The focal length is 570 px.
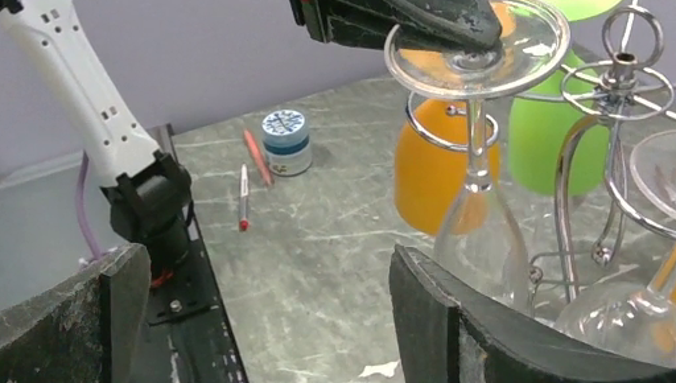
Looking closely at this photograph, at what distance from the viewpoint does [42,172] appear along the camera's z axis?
83.6cm

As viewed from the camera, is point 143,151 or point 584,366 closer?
point 584,366

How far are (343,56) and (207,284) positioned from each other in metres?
0.475

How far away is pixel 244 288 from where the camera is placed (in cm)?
65.2

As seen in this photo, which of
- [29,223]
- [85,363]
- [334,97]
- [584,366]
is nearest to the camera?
[584,366]

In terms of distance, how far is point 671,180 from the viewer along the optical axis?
0.245m

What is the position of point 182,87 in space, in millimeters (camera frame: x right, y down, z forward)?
(-243, -162, 877)

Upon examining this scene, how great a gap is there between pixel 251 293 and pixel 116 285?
54.0cm

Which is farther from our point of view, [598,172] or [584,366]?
[598,172]

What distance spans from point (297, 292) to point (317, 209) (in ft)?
0.443

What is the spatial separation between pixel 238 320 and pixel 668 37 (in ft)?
2.387

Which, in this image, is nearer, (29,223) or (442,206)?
(442,206)

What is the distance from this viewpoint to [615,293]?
0.309 meters

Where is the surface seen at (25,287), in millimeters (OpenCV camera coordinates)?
(-381, 117, 668)

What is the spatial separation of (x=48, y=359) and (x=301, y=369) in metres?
0.509

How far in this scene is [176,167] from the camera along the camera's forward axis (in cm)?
60.7

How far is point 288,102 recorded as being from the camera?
94.4cm

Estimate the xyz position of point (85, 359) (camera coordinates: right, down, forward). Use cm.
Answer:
(-4.6, 3.0, 10.0)

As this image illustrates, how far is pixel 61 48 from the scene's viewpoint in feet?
1.701

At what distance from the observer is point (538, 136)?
457mm

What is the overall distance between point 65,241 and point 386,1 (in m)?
0.636

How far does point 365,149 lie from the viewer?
829 millimetres

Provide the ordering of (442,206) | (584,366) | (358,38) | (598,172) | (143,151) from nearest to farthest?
(584,366), (358,38), (442,206), (598,172), (143,151)
